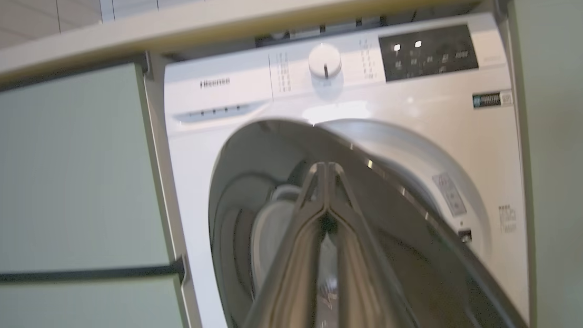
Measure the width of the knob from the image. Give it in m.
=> 0.052
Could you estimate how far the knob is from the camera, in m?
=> 0.407
